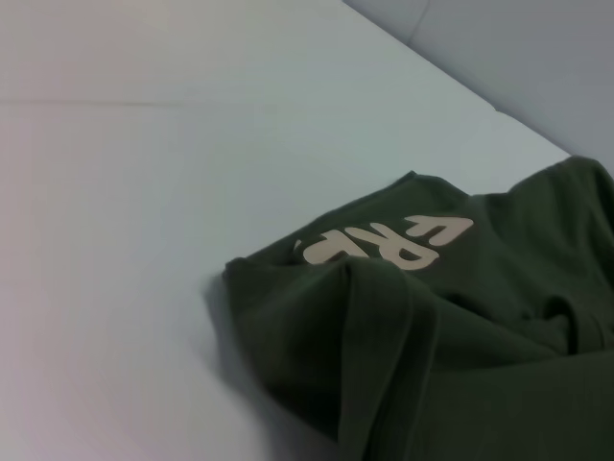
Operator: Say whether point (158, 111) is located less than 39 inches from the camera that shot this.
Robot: Yes.
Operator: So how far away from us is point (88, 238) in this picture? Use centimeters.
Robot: About 27.2 centimeters.
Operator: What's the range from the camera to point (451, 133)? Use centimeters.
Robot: About 64.9 centimeters.
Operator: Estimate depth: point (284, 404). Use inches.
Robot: About 9.3 inches.
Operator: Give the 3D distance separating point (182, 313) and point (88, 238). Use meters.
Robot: About 0.059 meters.
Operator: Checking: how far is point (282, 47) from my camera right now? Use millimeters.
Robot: About 641 millimeters.
